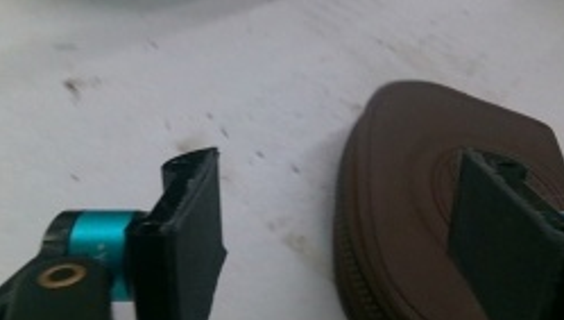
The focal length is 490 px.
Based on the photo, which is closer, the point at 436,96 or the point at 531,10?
the point at 436,96

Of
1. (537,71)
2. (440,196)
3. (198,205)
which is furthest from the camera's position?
(537,71)

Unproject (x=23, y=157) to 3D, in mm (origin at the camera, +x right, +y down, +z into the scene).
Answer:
(-84, -1, 161)

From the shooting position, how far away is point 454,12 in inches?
11.50

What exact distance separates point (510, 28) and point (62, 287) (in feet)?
0.99

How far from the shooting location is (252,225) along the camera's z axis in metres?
0.16

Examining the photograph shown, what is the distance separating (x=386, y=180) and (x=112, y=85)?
0.364ft

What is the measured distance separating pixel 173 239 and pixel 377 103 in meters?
0.12

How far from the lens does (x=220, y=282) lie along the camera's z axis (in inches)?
5.78

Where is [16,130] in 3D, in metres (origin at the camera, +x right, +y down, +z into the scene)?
(-0.089, -0.010, 0.167)

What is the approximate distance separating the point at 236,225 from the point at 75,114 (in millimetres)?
72

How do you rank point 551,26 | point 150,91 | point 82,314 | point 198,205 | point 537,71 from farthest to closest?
point 551,26, point 537,71, point 150,91, point 198,205, point 82,314

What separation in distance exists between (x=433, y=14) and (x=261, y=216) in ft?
0.60

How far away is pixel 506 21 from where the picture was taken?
0.30 metres

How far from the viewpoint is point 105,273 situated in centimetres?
6.9

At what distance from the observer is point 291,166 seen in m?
0.18

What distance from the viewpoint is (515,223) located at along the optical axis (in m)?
0.08

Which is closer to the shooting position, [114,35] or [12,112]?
[12,112]

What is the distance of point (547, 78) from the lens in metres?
0.27

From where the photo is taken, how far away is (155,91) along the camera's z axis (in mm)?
194

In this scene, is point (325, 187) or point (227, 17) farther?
point (227, 17)

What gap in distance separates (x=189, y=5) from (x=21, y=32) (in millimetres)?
74

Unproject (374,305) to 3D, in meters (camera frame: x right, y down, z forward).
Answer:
(0.025, 0.039, 0.131)
